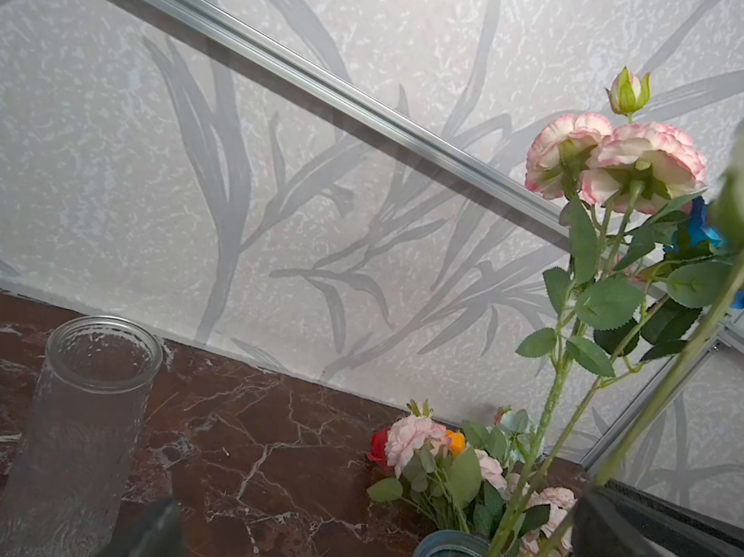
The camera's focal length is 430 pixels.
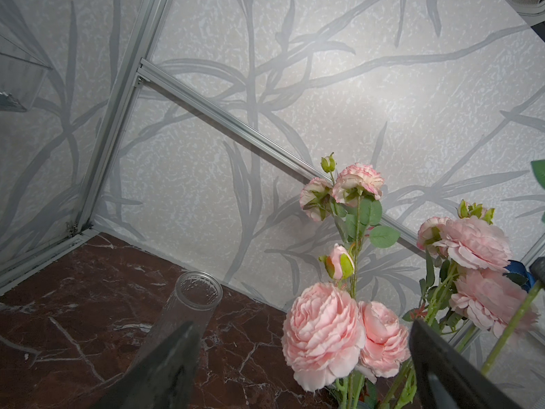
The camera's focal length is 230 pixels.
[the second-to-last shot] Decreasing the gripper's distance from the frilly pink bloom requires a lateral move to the right.
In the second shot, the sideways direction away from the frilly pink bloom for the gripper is left.
